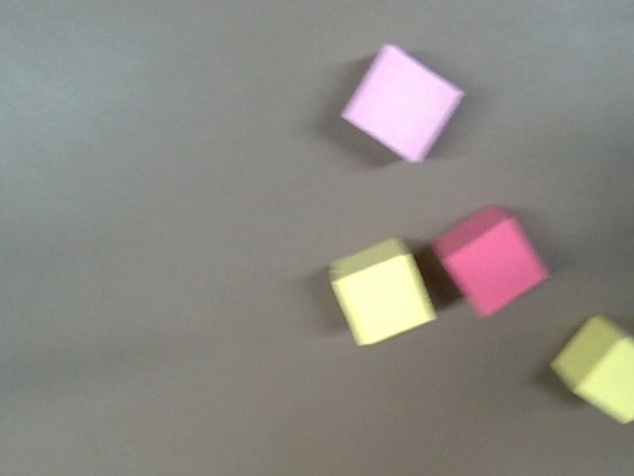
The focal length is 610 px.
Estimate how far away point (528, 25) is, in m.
0.481
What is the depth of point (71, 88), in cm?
48.4
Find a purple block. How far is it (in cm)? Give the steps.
Position in the image: (400, 104)
Edge pixels: (364, 78), (441, 129)
Size in the image = √((441 - 364)² + (129 - 78)²) = 92 px
Actual size ≈ 6.7 cm
Depth = focal length × actual size / size in the image = 610 × 6.7 / 92 = 44.4 cm
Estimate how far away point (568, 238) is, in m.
0.539
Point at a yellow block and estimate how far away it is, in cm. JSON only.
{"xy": [377, 281], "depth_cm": 47.9}
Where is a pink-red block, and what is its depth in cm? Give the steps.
Position in the image: (488, 256)
Edge pixels: (465, 220), (516, 297)
Size in the image = √((516 - 465)² + (297 - 220)²) = 92 px
Actual size ≈ 7.9 cm
Depth = focal length × actual size / size in the image = 610 × 7.9 / 92 = 52.4 cm
